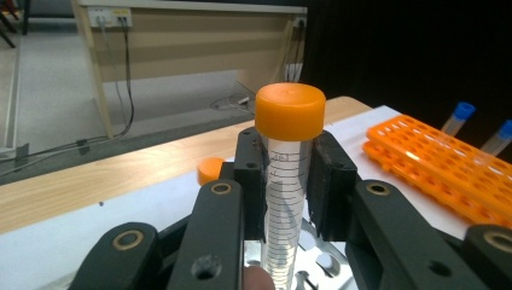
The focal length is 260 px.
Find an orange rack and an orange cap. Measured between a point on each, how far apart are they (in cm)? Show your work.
Orange rack: at (455, 173), depth ~ 33.9 cm
Orange cap: at (290, 103), depth ~ 8.4 cm
Offset across the image ~ 25.5 cm
Depth offset = 33.9 - 8.4 = 25.5 cm
Total distance = sqrt(offset across the image**2 + depth offset**2) = sqrt(25.5**2 + 25.5**2) = 36.1 cm
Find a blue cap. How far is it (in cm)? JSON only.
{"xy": [464, 110], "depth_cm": 31.2}
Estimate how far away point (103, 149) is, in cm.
140.7
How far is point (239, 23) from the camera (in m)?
1.537
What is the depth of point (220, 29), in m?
1.495
